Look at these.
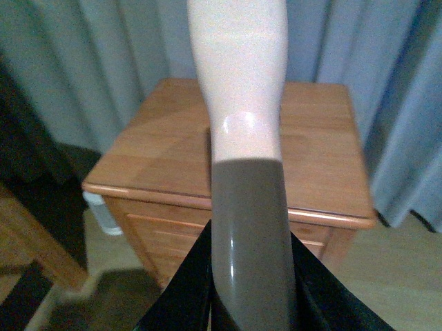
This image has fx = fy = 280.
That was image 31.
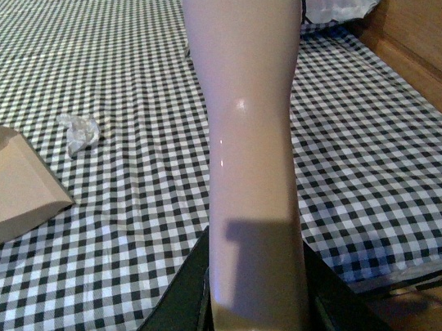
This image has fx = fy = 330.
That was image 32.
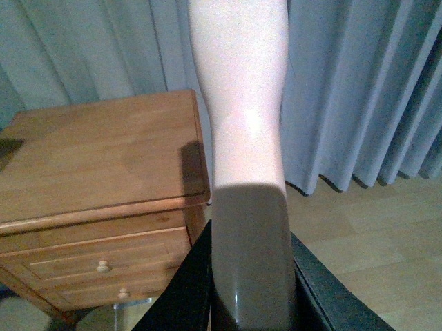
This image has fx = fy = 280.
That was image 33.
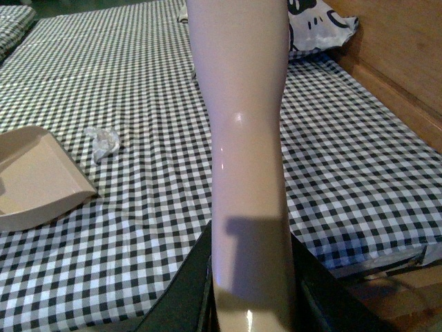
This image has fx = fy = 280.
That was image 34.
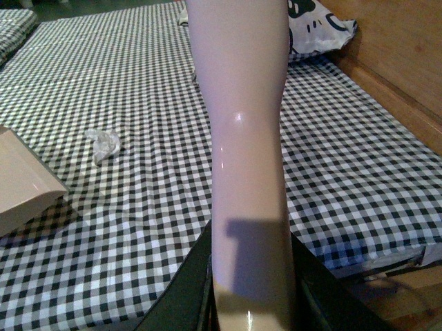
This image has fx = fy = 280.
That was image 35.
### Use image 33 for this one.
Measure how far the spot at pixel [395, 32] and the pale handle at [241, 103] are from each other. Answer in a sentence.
Measured point to point, the spot at pixel [395, 32] and the pale handle at [241, 103] are 82.1 centimetres apart.

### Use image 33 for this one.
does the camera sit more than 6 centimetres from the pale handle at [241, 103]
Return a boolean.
true

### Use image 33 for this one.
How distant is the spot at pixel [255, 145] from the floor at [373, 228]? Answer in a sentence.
The vector from the floor at [373, 228] to the spot at pixel [255, 145] has a length of 109.5 centimetres.

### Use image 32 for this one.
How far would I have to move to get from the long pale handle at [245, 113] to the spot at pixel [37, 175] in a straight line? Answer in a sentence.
The Euclidean distance from the long pale handle at [245, 113] to the spot at pixel [37, 175] measures 50.2 centimetres.

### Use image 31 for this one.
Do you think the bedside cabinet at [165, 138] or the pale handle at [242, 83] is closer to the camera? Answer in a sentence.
Of the bedside cabinet at [165, 138] and the pale handle at [242, 83], the lower depth value goes to the pale handle.

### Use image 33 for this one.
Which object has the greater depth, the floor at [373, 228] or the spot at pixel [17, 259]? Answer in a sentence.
From the camera's viewpoint, the farther of the floor at [373, 228] and the spot at pixel [17, 259] is the floor at [373, 228].

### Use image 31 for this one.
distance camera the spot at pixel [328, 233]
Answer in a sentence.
The depth at the spot at pixel [328, 233] is 39.4 centimetres.

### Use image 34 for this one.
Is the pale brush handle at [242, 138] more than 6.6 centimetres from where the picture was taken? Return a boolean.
true

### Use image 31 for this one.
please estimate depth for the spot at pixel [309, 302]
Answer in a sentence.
The distance between the lens and the spot at pixel [309, 302] is 6.7 centimetres.

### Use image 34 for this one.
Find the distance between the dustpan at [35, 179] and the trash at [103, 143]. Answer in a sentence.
In the real scene, the dustpan at [35, 179] and the trash at [103, 143] are separated by 13.5 centimetres, point to point.

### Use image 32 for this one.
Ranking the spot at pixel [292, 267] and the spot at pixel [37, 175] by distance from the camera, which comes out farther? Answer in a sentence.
Between the spot at pixel [37, 175] and the spot at pixel [292, 267], the one that lies farther from the camera is the spot at pixel [37, 175].

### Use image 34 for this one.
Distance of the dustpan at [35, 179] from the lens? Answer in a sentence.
From the look of it, the dustpan at [35, 179] is 49.6 centimetres from the camera.

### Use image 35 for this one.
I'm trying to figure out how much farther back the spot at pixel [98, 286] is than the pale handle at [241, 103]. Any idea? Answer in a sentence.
The spot at pixel [98, 286] sits deeper in the scene than the pale handle at [241, 103], by 27.5 centimetres.

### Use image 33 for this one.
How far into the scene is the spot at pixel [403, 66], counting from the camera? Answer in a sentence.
The spot at pixel [403, 66] is at a depth of 80.1 centimetres.

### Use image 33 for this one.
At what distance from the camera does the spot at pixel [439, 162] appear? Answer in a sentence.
The spot at pixel [439, 162] is at a depth of 113.2 centimetres.

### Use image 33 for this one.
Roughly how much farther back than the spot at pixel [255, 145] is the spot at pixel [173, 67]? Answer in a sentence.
The additional distance from the camera to the spot at pixel [173, 67], beyond the spot at pixel [255, 145], is 64.8 centimetres.

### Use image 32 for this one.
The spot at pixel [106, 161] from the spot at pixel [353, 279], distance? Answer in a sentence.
The 3D distance between the spot at pixel [106, 161] and the spot at pixel [353, 279] comes to 38.9 centimetres.

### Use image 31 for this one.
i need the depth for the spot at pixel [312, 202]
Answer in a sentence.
The spot at pixel [312, 202] appears at a camera distance of 37.0 centimetres.

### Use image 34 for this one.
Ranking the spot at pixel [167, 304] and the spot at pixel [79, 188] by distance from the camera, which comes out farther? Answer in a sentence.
Comparing how far the spot at pixel [167, 304] and the spot at pixel [79, 188] are from the camera, the farther is the spot at pixel [79, 188].

